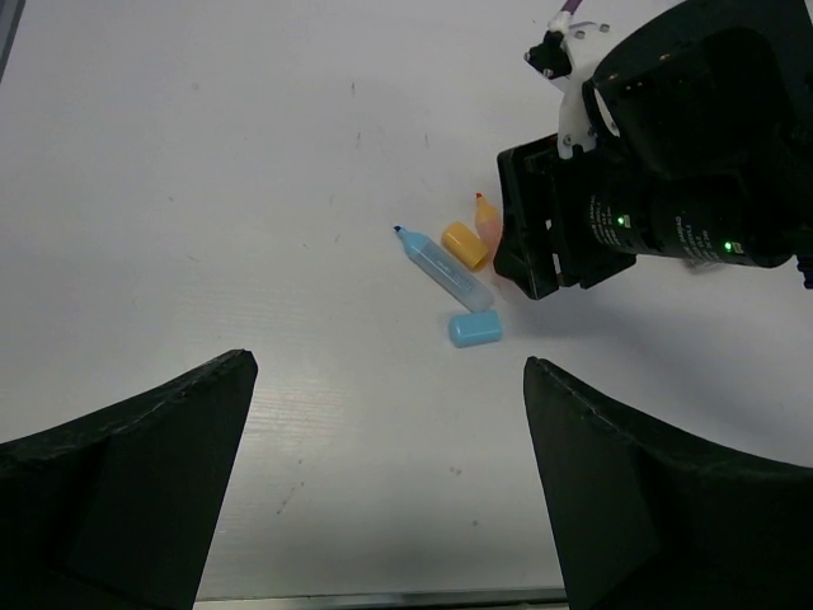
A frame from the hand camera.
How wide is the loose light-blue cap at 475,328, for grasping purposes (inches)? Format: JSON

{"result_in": 1.0}

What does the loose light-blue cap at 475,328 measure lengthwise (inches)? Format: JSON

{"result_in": 1.7}

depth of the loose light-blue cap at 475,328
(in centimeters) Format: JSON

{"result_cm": 40.3}

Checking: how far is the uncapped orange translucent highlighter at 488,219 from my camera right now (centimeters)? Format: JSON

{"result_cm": 44.1}

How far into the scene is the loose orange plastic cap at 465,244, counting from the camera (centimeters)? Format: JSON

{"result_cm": 42.4}

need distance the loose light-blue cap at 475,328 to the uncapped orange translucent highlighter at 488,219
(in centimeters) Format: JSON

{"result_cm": 10.4}

